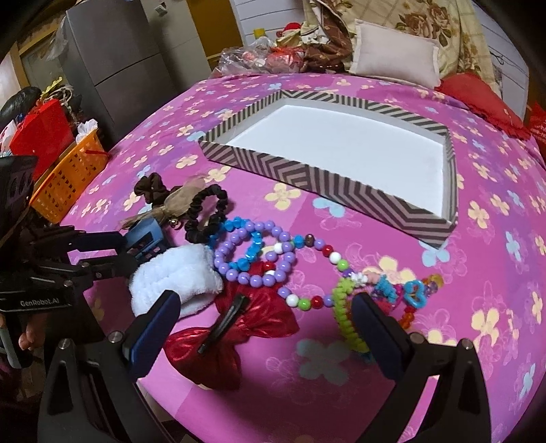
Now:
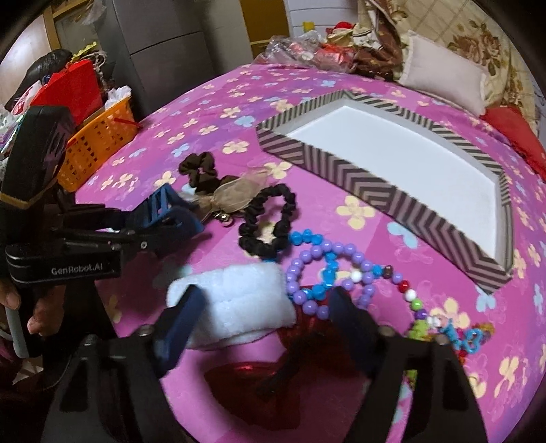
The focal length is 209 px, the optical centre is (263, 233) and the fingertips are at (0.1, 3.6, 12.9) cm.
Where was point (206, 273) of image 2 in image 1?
[152, 259]
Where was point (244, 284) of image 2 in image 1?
[175, 261]
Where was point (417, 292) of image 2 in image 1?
[344, 254]
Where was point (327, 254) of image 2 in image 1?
[251, 233]
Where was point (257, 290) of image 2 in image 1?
[185, 265]
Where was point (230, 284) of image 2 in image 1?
[166, 263]
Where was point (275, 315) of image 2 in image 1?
[199, 282]
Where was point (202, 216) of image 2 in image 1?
[158, 222]
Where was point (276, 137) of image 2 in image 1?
[213, 146]
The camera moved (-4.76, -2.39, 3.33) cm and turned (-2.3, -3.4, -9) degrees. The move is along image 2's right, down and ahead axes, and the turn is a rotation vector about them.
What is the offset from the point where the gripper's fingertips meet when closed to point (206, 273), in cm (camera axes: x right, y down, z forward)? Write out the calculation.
In image 1: (152, 259)
Lens distortion: too large to triangulate
Estimated depth ≈ 12.8 cm
Right of the camera ≈ -3.6 cm
Down from the camera ≈ 2.6 cm
Offset = (right, down, depth) − fingertips = (-3.6, 2.6, 12.8) − (0.1, 3.6, 12.9) = (-3.7, -1.0, -0.1) cm
Would closing now pinch that exact spot? maybe
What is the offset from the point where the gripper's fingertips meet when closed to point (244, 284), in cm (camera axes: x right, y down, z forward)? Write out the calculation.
In image 1: (175, 261)
Lens distortion: too large to triangulate
Estimated depth ≈ 11.8 cm
Right of the camera = (x − centre x) × depth / focal length = (244 − 263) × 11.8 / 209 = -1.1 cm
Down from the camera = (y − centre y) × depth / focal length = (284 − 233) × 11.8 / 209 = 2.9 cm
Offset = (right, down, depth) − fingertips = (-1.1, 2.9, 11.8) − (0.1, 3.6, 12.9) = (-1.2, -0.7, -1.1) cm
Would closing now pinch that exact spot? yes
